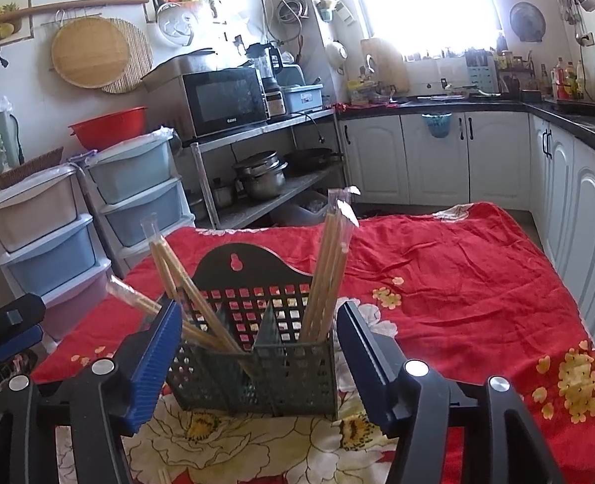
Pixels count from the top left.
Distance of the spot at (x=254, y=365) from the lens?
~9 inches
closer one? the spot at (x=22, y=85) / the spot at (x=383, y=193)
the spot at (x=22, y=85)
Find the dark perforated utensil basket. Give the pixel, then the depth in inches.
(x=262, y=377), 10 inches
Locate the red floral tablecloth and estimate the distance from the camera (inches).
(x=462, y=282), 15 inches
